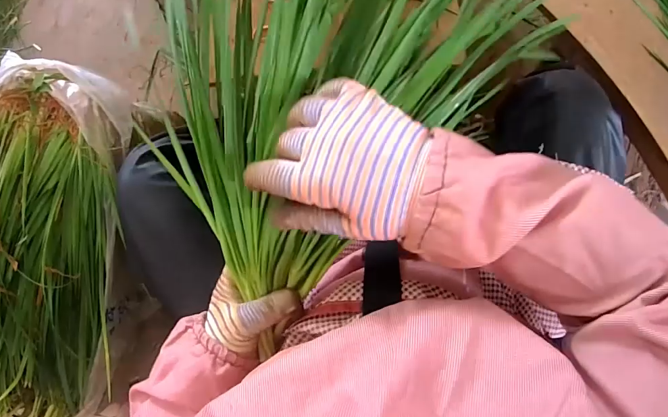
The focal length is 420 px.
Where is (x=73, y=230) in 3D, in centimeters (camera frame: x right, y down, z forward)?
(-35.5, 2.5, 48.8)

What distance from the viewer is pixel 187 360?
33.2cm

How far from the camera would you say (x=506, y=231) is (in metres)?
0.225

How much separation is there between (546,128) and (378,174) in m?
0.243

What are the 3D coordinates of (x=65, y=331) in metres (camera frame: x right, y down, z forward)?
(-0.396, 0.181, 0.504)

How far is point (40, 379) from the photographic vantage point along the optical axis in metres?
0.489

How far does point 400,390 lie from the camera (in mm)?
200

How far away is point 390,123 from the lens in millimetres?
252

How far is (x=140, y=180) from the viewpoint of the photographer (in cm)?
43.9

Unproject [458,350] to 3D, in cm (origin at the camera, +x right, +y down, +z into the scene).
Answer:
(7.5, 7.9, 22.3)

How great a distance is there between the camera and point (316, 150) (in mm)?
247

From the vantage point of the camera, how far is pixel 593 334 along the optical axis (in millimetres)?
221

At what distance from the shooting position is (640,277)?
0.699 ft

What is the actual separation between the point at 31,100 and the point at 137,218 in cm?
27.2
